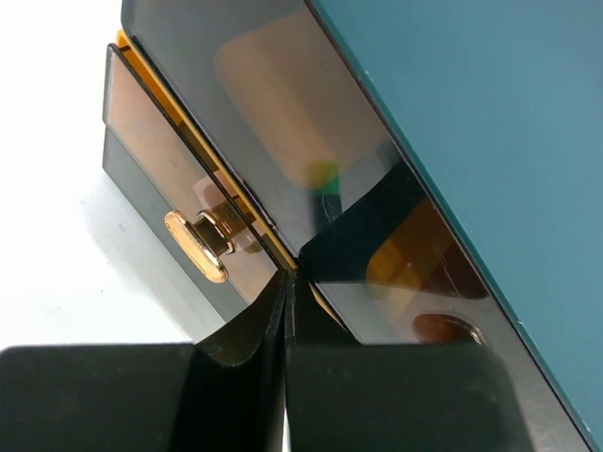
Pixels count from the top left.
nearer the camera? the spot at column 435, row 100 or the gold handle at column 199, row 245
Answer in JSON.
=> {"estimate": "spot at column 435, row 100"}
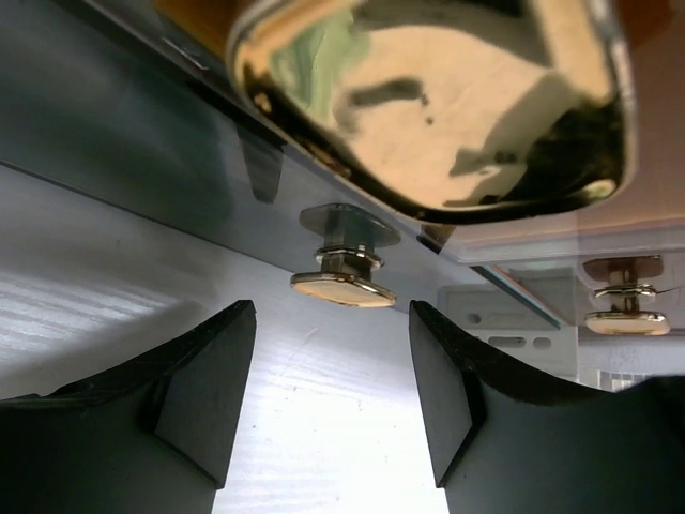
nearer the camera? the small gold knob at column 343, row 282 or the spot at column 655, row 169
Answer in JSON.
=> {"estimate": "spot at column 655, row 169"}
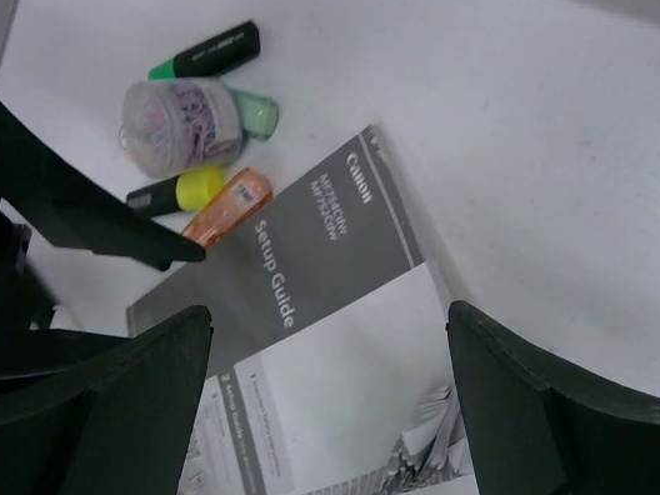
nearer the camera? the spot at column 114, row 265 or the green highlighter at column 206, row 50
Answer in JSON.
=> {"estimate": "green highlighter at column 206, row 50"}
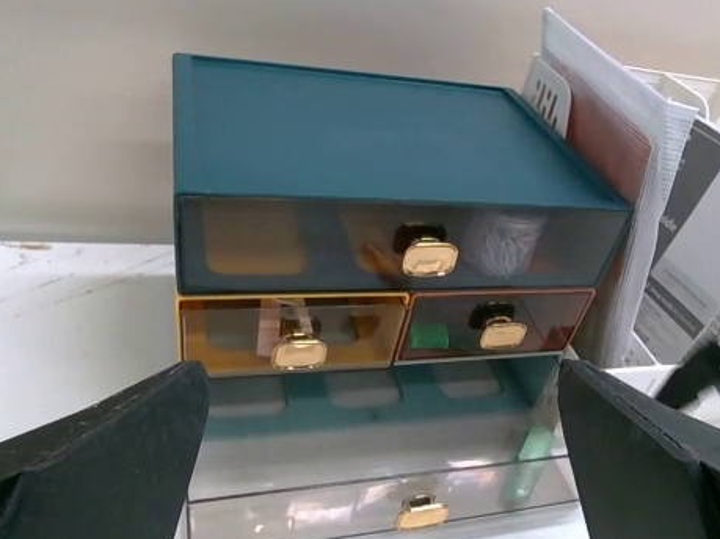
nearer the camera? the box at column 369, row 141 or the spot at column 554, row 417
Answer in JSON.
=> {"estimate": "box at column 369, row 141"}
